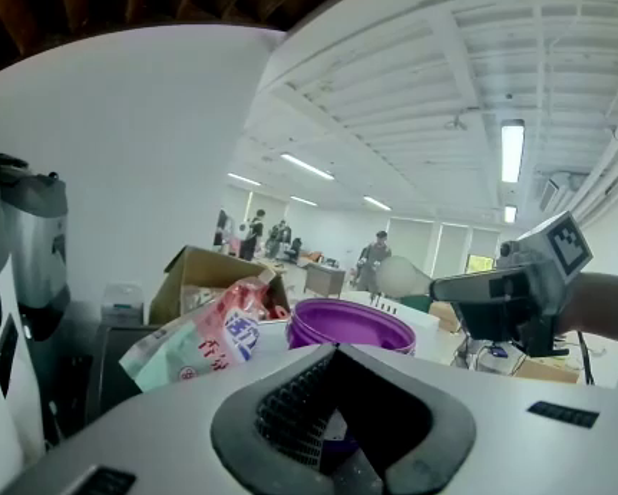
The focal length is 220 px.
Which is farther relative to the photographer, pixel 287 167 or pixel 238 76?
pixel 287 167

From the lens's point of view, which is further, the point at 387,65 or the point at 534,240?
the point at 387,65

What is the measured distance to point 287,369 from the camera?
0.08 m

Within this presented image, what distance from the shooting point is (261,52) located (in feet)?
3.98

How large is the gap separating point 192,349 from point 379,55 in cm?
206.7

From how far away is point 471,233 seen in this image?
12.144 feet

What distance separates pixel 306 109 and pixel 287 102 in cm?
26.7

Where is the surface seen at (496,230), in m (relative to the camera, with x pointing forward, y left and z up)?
(3.418, -3.732, 0.312)

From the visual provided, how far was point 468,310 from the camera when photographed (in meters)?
0.21

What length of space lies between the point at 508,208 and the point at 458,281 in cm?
417.6

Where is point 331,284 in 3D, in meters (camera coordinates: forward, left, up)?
(4.424, -0.465, -0.773)

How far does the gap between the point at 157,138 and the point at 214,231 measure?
652mm

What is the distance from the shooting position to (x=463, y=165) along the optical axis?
256.0cm

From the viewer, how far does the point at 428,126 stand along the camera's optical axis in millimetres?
2042

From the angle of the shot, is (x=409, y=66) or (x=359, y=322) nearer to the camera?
(x=359, y=322)

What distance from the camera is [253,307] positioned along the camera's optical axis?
0.39 meters

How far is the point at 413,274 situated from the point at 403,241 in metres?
4.56

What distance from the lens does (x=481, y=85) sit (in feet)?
3.85

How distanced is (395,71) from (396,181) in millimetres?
2646

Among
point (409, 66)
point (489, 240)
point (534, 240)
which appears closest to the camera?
point (534, 240)

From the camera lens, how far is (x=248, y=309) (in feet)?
1.23

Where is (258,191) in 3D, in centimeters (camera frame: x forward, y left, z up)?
(468.3, 111.9, 122.6)

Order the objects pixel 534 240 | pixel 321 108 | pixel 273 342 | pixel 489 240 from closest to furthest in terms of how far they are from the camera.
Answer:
pixel 534 240 < pixel 273 342 < pixel 321 108 < pixel 489 240
